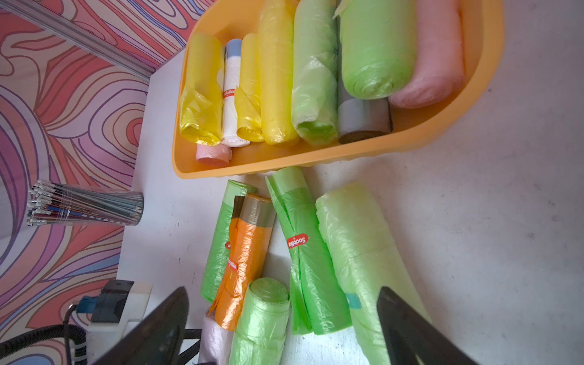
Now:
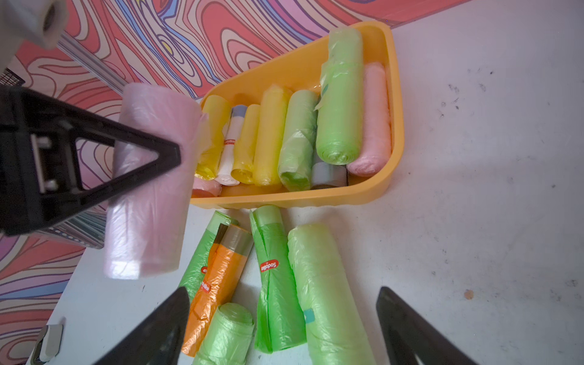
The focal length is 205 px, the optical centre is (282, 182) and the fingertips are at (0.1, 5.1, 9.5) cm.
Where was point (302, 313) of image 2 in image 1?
[343, 295]
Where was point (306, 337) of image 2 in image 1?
[351, 321]
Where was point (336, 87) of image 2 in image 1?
out of view
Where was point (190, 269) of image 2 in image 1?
[214, 246]
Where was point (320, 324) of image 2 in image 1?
[370, 313]
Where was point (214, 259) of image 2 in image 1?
[236, 235]
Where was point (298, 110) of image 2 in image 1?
[309, 26]
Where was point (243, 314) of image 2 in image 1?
[277, 291]
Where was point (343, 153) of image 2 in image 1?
[387, 79]
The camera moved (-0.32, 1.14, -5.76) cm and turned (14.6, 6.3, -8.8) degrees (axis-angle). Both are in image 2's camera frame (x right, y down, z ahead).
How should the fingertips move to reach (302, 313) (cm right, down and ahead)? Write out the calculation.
Match in image 1: (343, 295)
Lens distortion: small
Without the rotation = (343, 295) rotated by (-14.6, -6.3, 8.8) degrees = (304, 380)
Disparity in y = 380 - 313 = 67 px
Pixels from centre = 380 - 182 = 198 px
Depth = (focal length * move down - pixels from centre * move ahead) / disparity = (205 * 1.14 - 198 * (-5.76)) / 67 = (233.7 - (-1140.48)) / 67 = 1374.18 / 67 = 20.5 cm
Right of the camera: about 2.0 cm
Down from the camera: about 12.3 cm
From the fingertips = (right, down, depth) - fingertips = (2.0, 12.3, 20.5) - (0.1, 5.1, 9.5) = (1.9, 7.2, 11.0) cm
Would closing now pinch that exact spot? no
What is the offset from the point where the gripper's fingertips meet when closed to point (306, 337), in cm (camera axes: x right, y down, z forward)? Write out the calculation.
Match in image 1: (351, 321)
Lens distortion: small
Without the rotation = (351, 321) rotated by (-14.6, -6.3, 8.8) degrees = (310, 420)
Disparity in y = 420 - 337 = 83 px
Pixels from centre = 420 - 182 = 238 px
Depth = (focal length * move down - pixels from centre * move ahead) / disparity = (205 * 1.14 - 238 * (-5.76)) / 83 = (233.7 - (-1370.88)) / 83 = 1604.58 / 83 = 19.3 cm
Right of the camera: about 2.3 cm
Down from the camera: about 13.7 cm
From the fingertips = (right, down, depth) - fingertips = (2.3, 13.7, 19.3) - (0.1, 5.1, 9.5) = (2.2, 8.6, 9.8) cm
Would closing now pinch that exact spot? no
